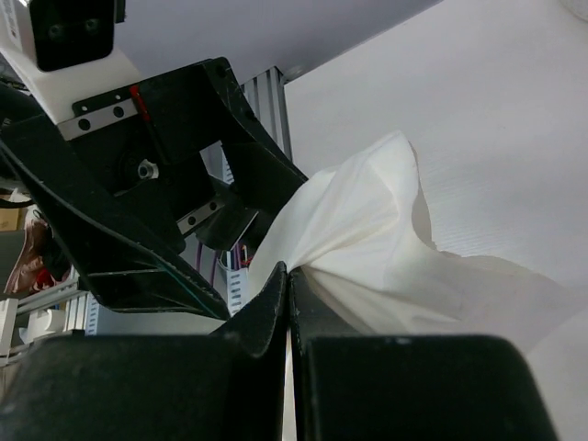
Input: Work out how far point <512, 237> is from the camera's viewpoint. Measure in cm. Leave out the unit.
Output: 38.1
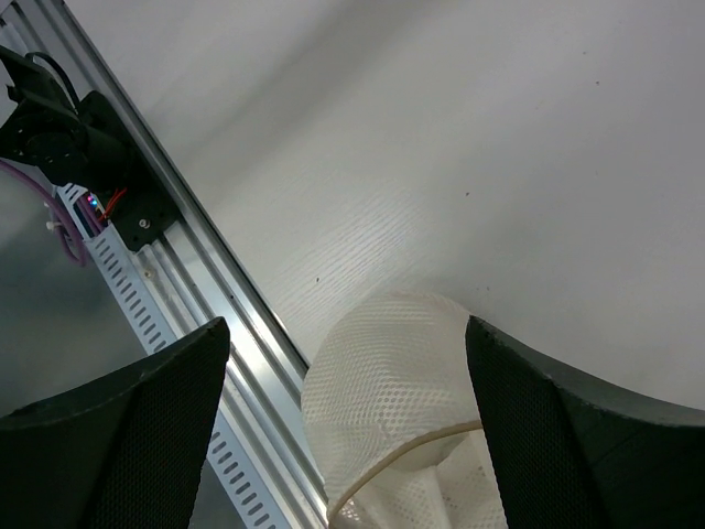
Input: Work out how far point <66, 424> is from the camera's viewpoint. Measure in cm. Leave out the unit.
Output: 6.5
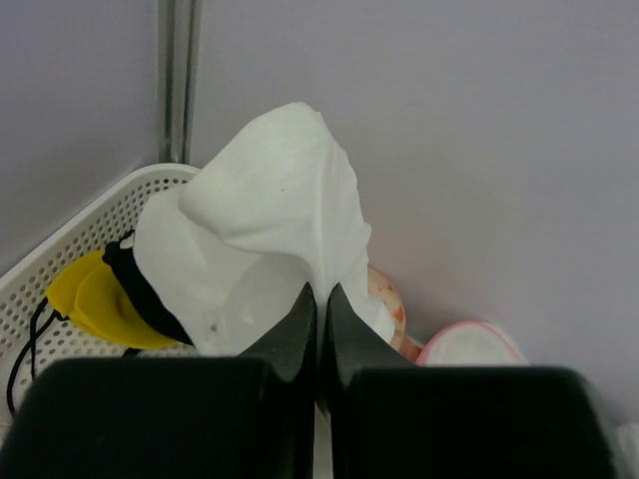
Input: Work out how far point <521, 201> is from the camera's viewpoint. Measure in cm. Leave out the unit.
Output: 39.2
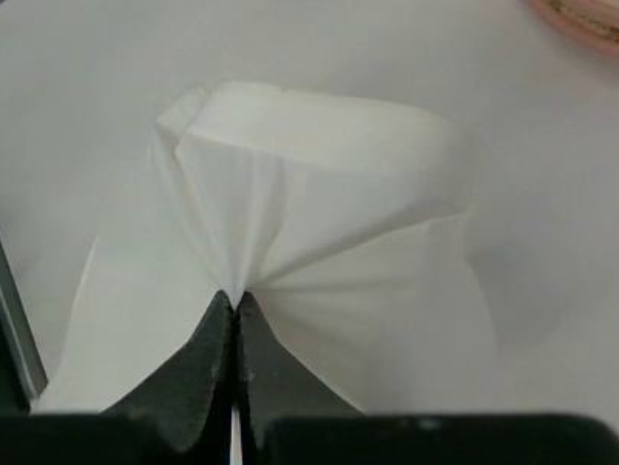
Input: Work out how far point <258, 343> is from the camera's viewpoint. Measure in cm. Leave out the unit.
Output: 11.0
